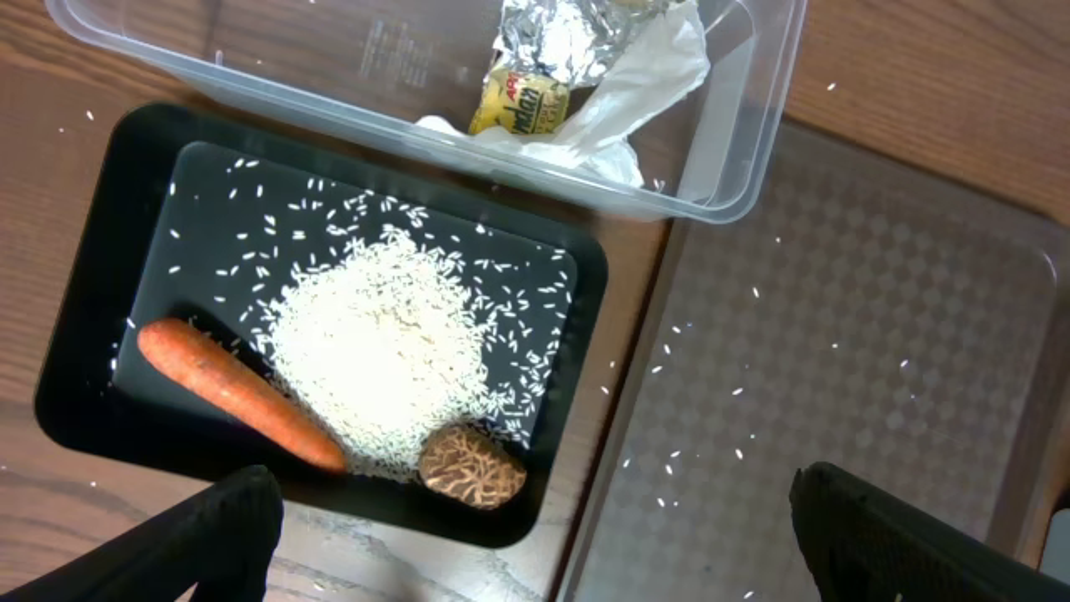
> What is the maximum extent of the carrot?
13.6 cm.
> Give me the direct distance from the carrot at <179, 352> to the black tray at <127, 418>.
6.5 cm.
